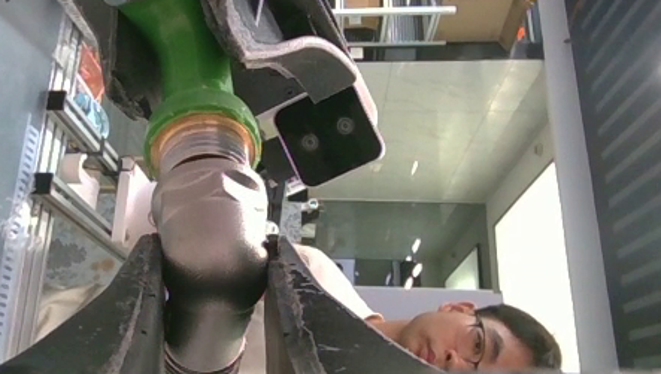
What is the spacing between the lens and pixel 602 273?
4.308m

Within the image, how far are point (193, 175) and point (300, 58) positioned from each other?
10.9 centimetres

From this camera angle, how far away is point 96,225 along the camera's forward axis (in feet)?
3.221

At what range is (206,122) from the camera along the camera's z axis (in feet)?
0.489

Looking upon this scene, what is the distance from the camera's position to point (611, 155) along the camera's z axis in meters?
4.283

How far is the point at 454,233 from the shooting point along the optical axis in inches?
210.02

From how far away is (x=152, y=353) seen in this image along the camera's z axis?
10.0 cm

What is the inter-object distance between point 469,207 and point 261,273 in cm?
539.9

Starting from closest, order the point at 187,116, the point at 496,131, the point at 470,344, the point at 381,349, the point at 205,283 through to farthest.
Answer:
the point at 381,349, the point at 205,283, the point at 187,116, the point at 470,344, the point at 496,131

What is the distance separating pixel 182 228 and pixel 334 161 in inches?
7.33

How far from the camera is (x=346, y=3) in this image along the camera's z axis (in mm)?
4524

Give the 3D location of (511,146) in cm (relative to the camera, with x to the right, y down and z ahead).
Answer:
(134.3, -31.2, 515.7)

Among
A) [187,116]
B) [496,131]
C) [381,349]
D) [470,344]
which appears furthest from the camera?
[496,131]

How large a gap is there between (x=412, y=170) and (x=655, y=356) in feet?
6.994

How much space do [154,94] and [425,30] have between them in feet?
15.179

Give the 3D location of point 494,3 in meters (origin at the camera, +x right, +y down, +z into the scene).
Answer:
(1.070, -1.228, 4.461)

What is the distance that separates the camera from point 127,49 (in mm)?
168

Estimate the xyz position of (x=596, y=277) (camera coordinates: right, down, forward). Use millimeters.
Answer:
(1615, 560, 4297)

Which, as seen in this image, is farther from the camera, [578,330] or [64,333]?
[578,330]

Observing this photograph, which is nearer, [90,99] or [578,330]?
[90,99]

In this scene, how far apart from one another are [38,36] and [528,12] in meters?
4.381

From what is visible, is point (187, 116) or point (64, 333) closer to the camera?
point (64, 333)

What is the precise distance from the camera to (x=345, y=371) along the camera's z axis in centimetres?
7.4
